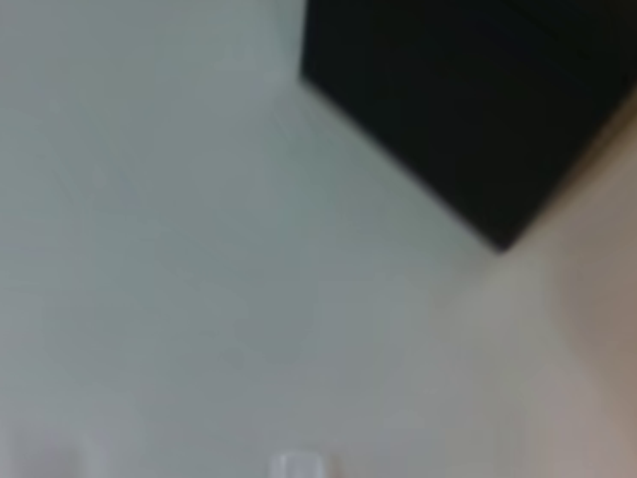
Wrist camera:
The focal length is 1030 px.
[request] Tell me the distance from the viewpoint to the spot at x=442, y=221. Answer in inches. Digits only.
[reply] 10.3
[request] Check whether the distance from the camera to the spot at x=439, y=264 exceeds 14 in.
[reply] No.
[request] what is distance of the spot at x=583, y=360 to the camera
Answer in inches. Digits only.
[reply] 10.0
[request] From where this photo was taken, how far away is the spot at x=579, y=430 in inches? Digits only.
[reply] 9.8
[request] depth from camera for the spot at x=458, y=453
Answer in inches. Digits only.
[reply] 9.7
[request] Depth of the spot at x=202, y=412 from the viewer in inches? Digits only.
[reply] 9.7
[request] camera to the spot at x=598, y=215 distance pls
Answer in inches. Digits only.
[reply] 10.4
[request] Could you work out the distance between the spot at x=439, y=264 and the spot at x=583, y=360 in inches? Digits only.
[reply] 1.6
